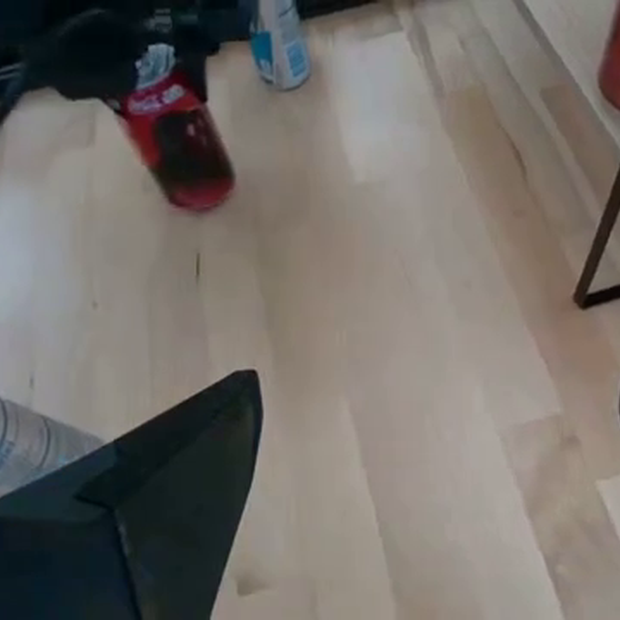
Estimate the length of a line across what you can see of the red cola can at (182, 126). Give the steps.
Physical span: about 6.0 cm
Edges: (140, 152), (208, 111)
Span in the image = sqrt((208 - 140)^2 + (152 - 111)^2) = 79 px
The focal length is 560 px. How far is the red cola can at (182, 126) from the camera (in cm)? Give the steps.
Depth = focal length * physical span / span in the image = 560 * 6.0 / 79 = 42.5 cm
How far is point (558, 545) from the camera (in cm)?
34.0
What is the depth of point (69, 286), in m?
0.472
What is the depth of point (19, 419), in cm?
30.6
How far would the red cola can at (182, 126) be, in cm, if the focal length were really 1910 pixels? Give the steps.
Depth = focal length * physical span / span in the image = 1910 * 6.0 / 79 = 145.1 cm
